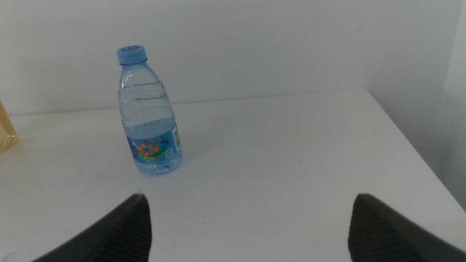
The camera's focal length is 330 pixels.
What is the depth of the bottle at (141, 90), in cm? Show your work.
True span ≈ 16.9 cm
Opposite edges: (130, 45), (162, 173)
Span in pixels = √((162 - 130)² + (173 - 45)²) = 132 px
Depth = focal length · true span / span in pixels = 330 · 16.9 / 132 = 42.2 cm
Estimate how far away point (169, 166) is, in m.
0.45
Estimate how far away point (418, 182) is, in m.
0.39
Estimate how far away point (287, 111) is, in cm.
58.4
